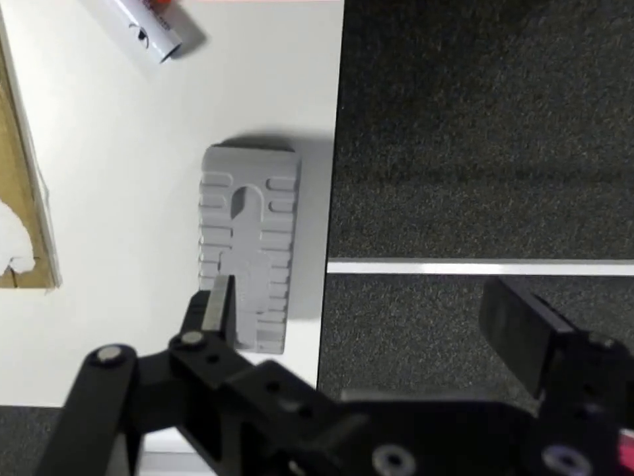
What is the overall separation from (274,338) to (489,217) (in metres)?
0.986

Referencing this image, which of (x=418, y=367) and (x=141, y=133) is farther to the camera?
(x=418, y=367)

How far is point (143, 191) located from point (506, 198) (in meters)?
1.016

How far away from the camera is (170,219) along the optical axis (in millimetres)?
295

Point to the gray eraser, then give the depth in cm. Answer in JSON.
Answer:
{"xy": [251, 252], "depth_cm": 24.7}

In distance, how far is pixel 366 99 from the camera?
1.005 meters

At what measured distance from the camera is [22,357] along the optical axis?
0.339 meters

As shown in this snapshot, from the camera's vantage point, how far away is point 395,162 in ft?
3.517

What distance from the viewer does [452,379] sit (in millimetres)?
1378

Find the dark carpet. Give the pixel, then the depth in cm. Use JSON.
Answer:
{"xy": [514, 151], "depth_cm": 108.0}

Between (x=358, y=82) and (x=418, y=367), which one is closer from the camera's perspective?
(x=358, y=82)

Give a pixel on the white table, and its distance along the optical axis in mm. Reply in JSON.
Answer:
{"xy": [131, 198], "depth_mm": 286}

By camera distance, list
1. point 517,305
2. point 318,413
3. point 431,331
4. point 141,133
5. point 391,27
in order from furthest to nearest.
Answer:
point 431,331
point 391,27
point 141,133
point 517,305
point 318,413

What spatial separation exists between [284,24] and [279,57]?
0.018m

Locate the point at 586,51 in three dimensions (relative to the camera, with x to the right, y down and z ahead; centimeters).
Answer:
(55.2, -38.6, 99.7)

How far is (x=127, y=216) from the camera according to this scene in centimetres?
29.2

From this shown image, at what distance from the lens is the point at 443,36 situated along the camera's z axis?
3.153 ft

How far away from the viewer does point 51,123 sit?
0.262 metres

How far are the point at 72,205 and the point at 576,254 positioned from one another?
1.231 metres

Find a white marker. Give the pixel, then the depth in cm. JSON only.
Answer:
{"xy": [144, 30], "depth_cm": 22.8}

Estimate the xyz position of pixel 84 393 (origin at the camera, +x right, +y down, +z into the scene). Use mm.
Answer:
(-48, 32, 89)
